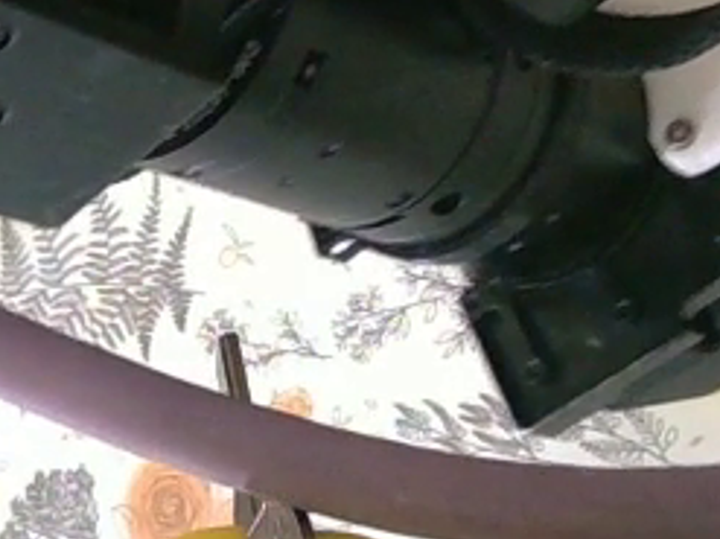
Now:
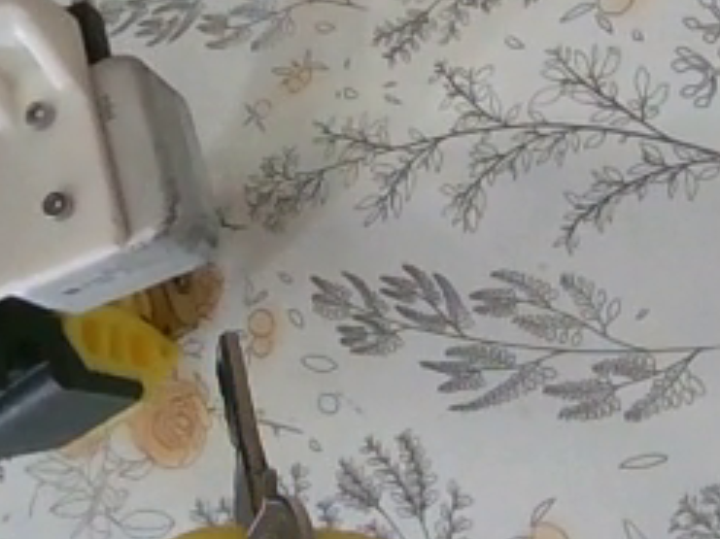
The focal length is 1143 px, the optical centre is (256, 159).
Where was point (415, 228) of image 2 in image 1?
hidden
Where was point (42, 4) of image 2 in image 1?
moved
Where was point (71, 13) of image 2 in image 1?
moved
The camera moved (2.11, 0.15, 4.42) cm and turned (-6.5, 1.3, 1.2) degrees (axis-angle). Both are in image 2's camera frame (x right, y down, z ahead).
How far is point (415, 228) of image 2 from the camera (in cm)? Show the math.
Same point in image 1: hidden, so can't triangulate
Depth ≈ 30.3 cm
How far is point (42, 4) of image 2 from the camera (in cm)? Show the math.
Same point in image 1: it moved, so can't triangulate
Depth ≈ 21.8 cm
